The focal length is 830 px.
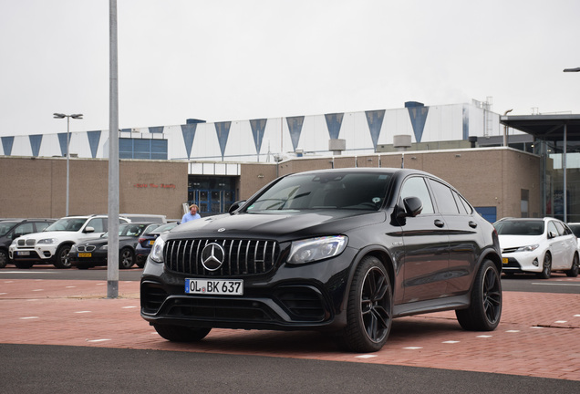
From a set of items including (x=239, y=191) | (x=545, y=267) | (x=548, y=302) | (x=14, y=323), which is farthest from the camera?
(x=239, y=191)

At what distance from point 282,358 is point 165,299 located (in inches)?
46.1

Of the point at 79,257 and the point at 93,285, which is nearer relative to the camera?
the point at 93,285

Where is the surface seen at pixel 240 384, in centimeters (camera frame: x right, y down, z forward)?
(-32, 120, 536)

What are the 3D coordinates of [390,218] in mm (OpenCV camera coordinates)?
(912, 194, 7551)

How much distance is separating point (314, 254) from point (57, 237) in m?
22.8

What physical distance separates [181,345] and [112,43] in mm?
7960

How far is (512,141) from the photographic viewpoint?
2461 inches

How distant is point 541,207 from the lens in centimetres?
5603

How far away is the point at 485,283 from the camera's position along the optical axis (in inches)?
360

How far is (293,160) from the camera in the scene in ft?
219

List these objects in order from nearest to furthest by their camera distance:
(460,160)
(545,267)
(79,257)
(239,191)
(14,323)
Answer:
1. (14,323)
2. (545,267)
3. (79,257)
4. (460,160)
5. (239,191)

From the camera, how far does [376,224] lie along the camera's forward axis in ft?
23.8

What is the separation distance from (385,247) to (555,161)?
166ft

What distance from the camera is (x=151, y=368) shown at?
19.8 feet

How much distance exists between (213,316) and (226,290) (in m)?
0.30

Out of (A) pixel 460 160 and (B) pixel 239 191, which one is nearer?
(A) pixel 460 160

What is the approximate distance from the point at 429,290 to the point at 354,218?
55.5 inches

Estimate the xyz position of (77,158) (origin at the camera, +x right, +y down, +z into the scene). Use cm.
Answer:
(-1677, -306, 6594)

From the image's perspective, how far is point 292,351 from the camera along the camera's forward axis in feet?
23.3

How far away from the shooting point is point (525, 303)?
12891 millimetres

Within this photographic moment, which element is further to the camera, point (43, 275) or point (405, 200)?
point (43, 275)

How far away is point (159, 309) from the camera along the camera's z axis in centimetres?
709
